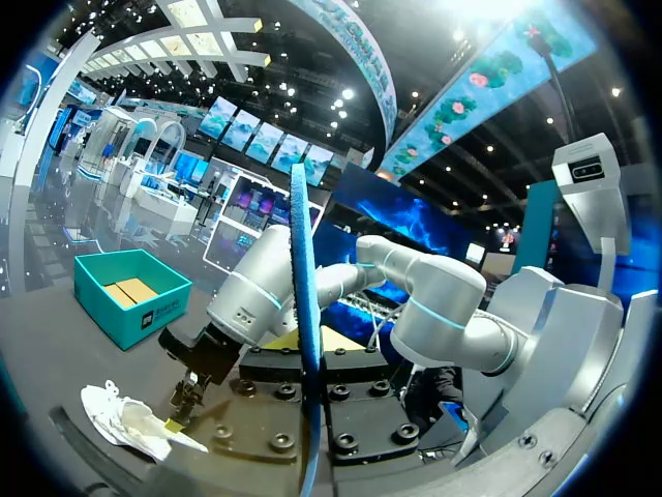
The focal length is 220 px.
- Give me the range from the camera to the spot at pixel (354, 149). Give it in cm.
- 656 cm
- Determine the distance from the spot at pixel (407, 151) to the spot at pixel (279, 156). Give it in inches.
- 152 in
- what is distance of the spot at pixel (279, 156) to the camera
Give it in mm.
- 6459 mm
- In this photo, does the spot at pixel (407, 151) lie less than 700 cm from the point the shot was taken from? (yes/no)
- yes
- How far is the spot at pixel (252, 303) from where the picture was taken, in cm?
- 28 cm
